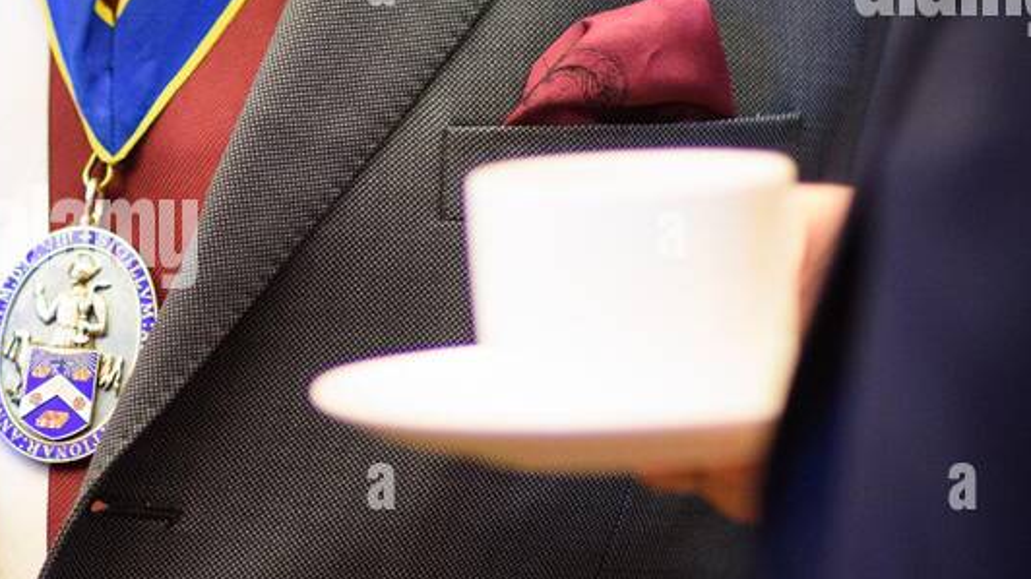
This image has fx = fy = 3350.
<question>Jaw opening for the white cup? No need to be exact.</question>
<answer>About 0.09 metres</answer>
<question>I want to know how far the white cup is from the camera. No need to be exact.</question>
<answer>About 0.90 metres</answer>
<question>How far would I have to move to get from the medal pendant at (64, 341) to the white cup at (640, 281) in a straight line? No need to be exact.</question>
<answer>About 0.18 metres</answer>
